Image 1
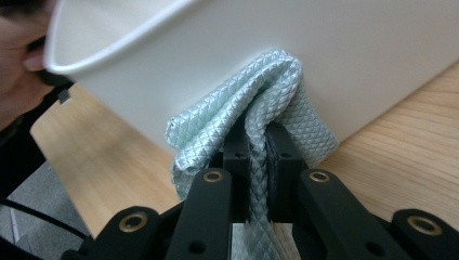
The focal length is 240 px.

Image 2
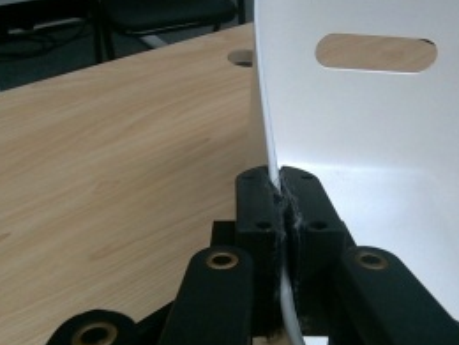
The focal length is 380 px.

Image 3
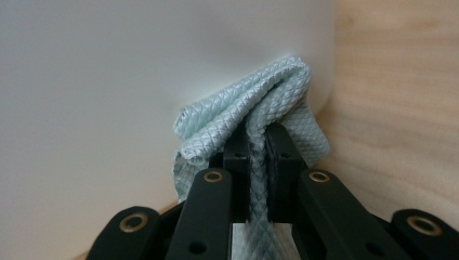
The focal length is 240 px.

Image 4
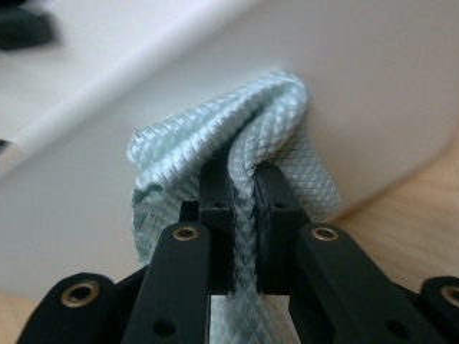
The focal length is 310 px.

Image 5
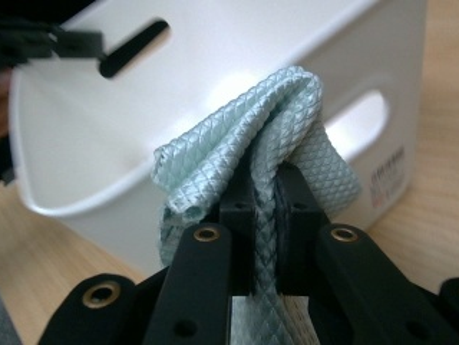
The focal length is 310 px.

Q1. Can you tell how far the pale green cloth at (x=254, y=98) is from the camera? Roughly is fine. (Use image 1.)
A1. Depth: 10 cm.

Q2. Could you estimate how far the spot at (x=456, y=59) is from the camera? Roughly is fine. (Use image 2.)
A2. Close to 25 cm.

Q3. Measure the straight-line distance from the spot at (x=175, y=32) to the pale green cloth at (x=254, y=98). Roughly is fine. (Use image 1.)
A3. ~4 cm

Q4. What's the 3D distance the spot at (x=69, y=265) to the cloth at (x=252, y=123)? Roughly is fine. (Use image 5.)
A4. Just about 28 cm.

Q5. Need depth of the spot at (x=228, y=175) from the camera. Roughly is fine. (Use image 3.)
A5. The spot at (x=228, y=175) sits about 7 cm away.

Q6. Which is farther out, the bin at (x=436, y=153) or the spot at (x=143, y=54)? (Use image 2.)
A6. The farther one is the spot at (x=143, y=54).

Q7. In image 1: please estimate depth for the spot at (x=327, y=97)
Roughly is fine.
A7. That's 15 cm.

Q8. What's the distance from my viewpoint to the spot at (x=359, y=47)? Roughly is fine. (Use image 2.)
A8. Roughly 52 cm.

